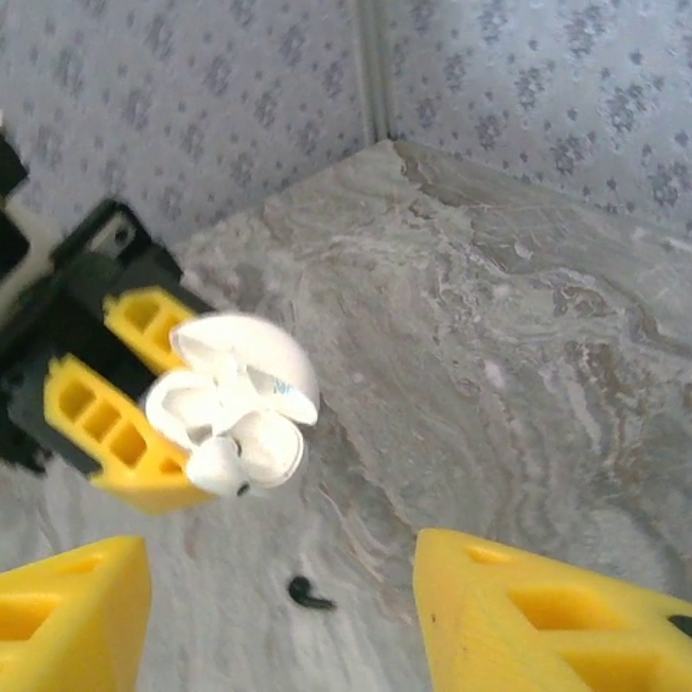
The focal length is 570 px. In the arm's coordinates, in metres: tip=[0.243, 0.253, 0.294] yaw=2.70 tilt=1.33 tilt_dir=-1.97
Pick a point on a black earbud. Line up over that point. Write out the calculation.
Black earbud: at (304, 590)
Where the gripper would land: below the image
Offset right in the image ≈ -0.036 m
Offset up in the image ≈ 0.132 m
Image right, in the arm's axes = (cos(yaw), sin(yaw)) = (cos(2.70), sin(2.70)) = (-0.904, 0.427)
Image up, in the arm's axes = (-sin(yaw), cos(yaw)) = (-0.427, -0.904)
Move = offset right × image right + offset up × image up = -0.036 × (-0.904, 0.427) + 0.132 × (-0.427, -0.904) = (-0.024, -0.135) m
New position = tip + move = (0.243, 0.253) + (-0.024, -0.135) = (0.219, 0.118) m
Length of the move = √((-0.024)² + (-0.135)²) = 0.137 m
Lined up before moving (within 0.02 m)? 0.137 ≥ 0.02, so no
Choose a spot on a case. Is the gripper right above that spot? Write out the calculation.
Case: at (231, 397)
Where the gripper would land: below the image
Offset right in the image ≈ -0.017 m
Offset up in the image ≈ 0.063 m
Image right, in the arm's axes = (cos(yaw), sin(yaw)) = (cos(2.70), sin(2.70)) = (-0.904, 0.427)
Image up, in the arm's axes = (-sin(yaw), cos(yaw)) = (-0.427, -0.904)
Move = offset right × image right + offset up × image up = -0.017 × (-0.904, 0.427) + 0.063 × (-0.427, -0.904) = (-0.012, -0.064) m
New position = tip + move = (0.243, 0.253) + (-0.012, -0.064) = (0.231, 0.189) m
Length of the move = √((-0.012)² + (-0.064)²) = 0.065 m
Lined up (within 0.02 m)? 0.065 ≥ 0.02, so no
